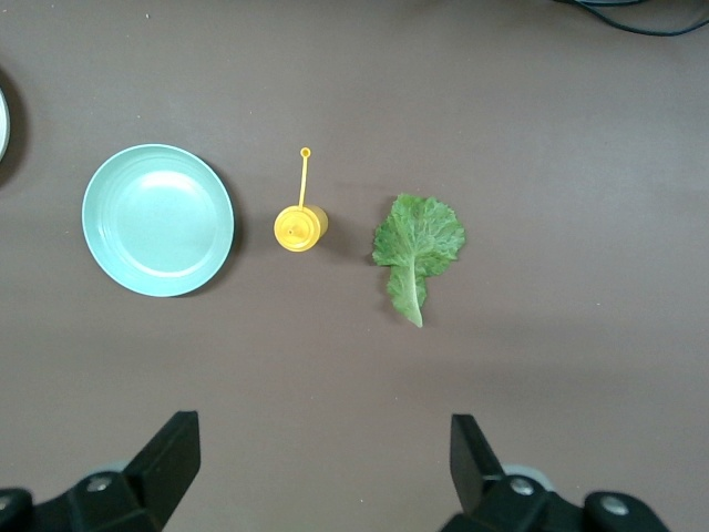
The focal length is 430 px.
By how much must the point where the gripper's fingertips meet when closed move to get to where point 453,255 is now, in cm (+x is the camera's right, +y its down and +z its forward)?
(14.1, -7.6, 41.4)

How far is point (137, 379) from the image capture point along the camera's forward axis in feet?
2.006

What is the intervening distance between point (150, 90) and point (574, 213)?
590mm

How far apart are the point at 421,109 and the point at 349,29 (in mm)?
137

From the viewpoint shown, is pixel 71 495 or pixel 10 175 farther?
pixel 10 175

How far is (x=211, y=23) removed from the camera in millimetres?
547

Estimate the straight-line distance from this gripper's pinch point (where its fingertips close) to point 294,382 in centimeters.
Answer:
46.8

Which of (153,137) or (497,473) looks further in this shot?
(153,137)

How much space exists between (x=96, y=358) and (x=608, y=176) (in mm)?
756

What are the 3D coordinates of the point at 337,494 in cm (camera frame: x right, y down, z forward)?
(-3.0, 34.0, 63.7)

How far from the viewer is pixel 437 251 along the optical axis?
57.1cm

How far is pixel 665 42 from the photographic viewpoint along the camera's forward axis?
1.815ft

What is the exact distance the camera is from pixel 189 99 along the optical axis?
1.836 feet

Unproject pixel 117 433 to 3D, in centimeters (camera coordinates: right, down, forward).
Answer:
(-35.1, 24.4, 62.3)

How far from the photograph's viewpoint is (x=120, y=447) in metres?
0.625

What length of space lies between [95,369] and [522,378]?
24.11 inches

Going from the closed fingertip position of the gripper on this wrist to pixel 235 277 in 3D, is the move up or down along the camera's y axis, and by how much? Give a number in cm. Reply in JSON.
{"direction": "up", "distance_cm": 4.6}

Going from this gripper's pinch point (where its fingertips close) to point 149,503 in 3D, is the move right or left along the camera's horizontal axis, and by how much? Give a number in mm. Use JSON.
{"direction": "left", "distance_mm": 45}

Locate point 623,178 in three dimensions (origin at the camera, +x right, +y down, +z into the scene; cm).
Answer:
(36.0, -12.0, 57.6)

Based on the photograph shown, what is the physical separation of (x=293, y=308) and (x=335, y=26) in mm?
377

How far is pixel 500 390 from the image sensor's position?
0.616m

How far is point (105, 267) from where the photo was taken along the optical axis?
22.28 inches

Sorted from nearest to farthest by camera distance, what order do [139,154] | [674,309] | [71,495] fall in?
[71,495]
[139,154]
[674,309]

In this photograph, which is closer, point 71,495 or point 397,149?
point 71,495

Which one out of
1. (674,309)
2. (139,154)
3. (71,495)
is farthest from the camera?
(674,309)

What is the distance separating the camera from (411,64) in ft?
1.822

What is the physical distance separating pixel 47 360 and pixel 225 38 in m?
0.512
